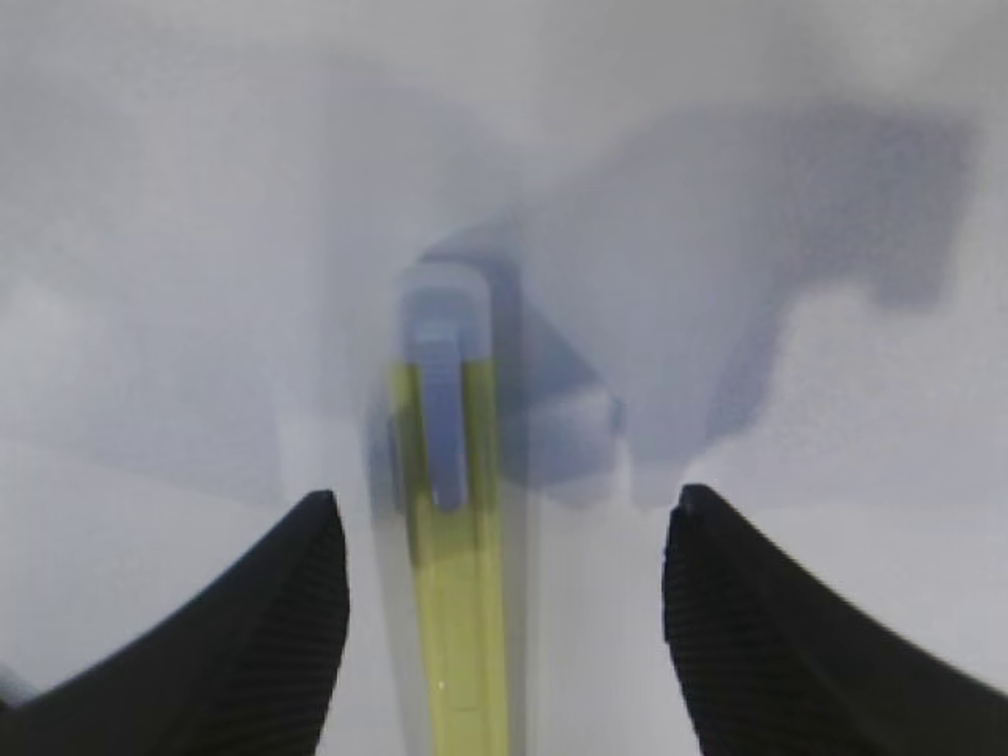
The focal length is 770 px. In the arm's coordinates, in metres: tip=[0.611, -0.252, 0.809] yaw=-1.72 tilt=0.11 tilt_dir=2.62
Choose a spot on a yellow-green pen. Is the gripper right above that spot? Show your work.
Yellow-green pen: at (443, 374)
Going straight down, the gripper lands at: (499, 507)
Gap right in the image ≈ -0.009 m
Gap up in the image ≈ 0.025 m
Image right, in the arm's axes = (cos(yaw), sin(yaw)) = (cos(-1.72), sin(-1.72)) = (-0.149, -0.989)
Image up, in the arm's axes = (-sin(yaw), cos(yaw)) = (0.989, -0.149)
Move = gap right · image right + gap up · image up = -0.009 · (-0.149, -0.989) + 0.025 · (0.989, -0.149) = (0.026, 0.005) m
Target = tip + move = (0.611, -0.252) + (0.026, 0.005) = (0.637, -0.247) m
Distance to move = √(0.026² + 0.005²) = 0.026 m
Lined up (within 0.02 m)? 0.026 ≥ 0.02, so no
